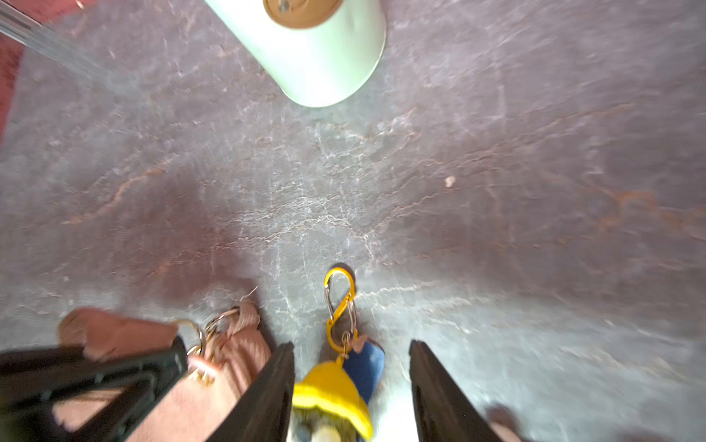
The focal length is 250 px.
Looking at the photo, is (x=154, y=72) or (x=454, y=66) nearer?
(x=454, y=66)

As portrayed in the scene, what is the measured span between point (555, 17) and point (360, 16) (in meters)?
0.132

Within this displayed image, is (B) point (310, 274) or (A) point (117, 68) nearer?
(B) point (310, 274)

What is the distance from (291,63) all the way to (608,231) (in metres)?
0.216

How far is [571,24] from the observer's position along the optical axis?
0.163m

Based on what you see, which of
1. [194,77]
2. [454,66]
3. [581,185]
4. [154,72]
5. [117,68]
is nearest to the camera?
[581,185]

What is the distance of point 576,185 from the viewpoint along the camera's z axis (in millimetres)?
149

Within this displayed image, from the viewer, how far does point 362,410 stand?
13.7cm

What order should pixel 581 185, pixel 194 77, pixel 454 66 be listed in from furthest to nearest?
pixel 194 77
pixel 454 66
pixel 581 185

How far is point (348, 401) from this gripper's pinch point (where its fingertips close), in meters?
0.060

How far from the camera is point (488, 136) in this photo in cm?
16.9

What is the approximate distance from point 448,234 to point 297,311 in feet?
0.409

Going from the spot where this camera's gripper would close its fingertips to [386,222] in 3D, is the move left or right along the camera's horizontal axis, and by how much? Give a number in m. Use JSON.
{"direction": "right", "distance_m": 0.028}

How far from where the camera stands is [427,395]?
0.249ft

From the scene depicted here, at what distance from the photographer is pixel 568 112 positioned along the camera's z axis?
156 millimetres

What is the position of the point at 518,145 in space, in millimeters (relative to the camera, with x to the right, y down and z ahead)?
(112, -43, 162)

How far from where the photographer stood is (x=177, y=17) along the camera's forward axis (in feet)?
0.970

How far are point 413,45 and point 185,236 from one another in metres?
0.259

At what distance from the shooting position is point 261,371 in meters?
0.079

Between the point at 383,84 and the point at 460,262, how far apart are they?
140mm

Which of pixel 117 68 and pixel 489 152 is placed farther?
pixel 117 68

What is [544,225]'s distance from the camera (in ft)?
0.497

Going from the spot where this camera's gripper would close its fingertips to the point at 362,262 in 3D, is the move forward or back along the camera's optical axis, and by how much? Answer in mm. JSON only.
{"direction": "forward", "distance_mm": 88}

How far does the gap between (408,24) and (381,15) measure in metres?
0.026

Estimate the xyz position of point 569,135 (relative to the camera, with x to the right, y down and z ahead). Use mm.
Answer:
(138, -47, 154)

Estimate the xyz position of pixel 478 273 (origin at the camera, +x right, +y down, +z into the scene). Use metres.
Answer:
(0.084, 0.034, 0.159)

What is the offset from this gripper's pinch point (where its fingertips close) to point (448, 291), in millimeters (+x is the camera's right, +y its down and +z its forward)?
(65, -5, 67)
